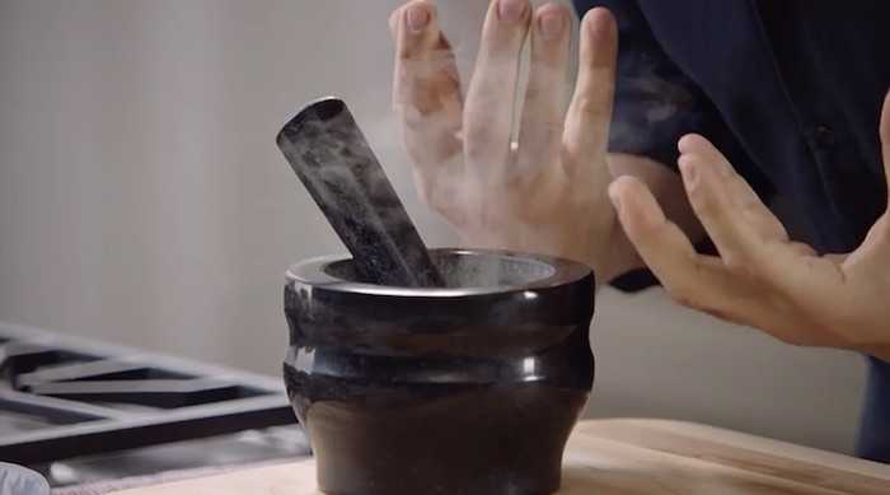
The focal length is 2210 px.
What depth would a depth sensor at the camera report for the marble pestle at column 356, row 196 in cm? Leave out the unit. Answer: 98.5
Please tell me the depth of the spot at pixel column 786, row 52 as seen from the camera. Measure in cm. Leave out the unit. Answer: 108.3
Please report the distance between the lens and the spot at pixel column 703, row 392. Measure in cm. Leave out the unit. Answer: 121.5
